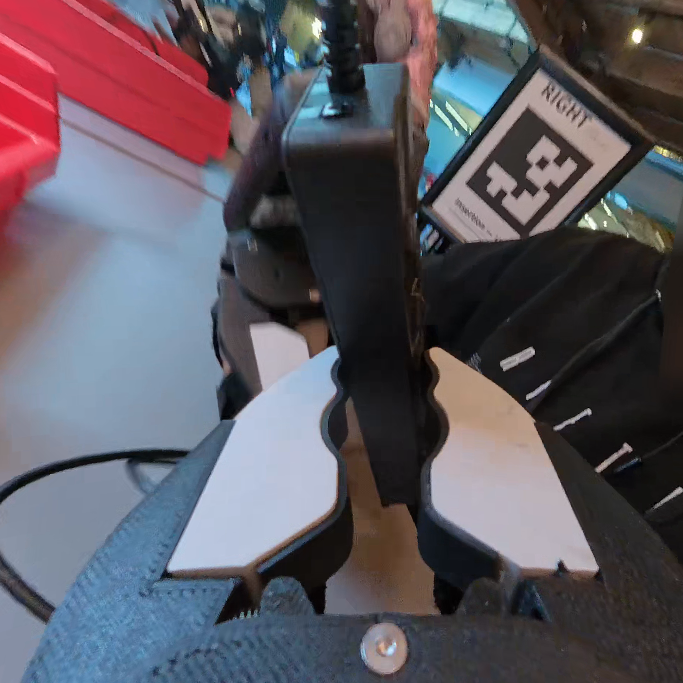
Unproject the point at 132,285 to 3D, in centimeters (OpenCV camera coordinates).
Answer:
(-17.4, -4.4, 36.8)

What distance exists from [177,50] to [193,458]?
866mm

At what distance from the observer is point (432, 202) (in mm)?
758

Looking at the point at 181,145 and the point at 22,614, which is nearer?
the point at 22,614

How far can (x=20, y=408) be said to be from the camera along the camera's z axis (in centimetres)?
23.3

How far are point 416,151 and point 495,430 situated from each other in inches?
42.18

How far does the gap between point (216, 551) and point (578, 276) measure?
41.2 cm

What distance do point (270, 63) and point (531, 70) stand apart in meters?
0.561

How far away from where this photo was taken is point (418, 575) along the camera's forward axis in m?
0.280

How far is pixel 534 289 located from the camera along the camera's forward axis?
1.302ft

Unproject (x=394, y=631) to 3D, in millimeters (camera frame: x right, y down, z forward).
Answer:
(7, 39, 48)

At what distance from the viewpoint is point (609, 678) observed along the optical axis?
40 millimetres

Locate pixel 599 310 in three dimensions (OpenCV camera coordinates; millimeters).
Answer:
(241, -27, 339)

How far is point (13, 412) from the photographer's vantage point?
22.9 centimetres

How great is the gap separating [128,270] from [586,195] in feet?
2.181

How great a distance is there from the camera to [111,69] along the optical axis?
0.584 meters

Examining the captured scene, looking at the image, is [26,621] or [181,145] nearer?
[26,621]

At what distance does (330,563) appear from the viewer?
0.072m

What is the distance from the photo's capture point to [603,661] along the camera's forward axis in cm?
4.1

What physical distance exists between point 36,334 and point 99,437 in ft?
0.286
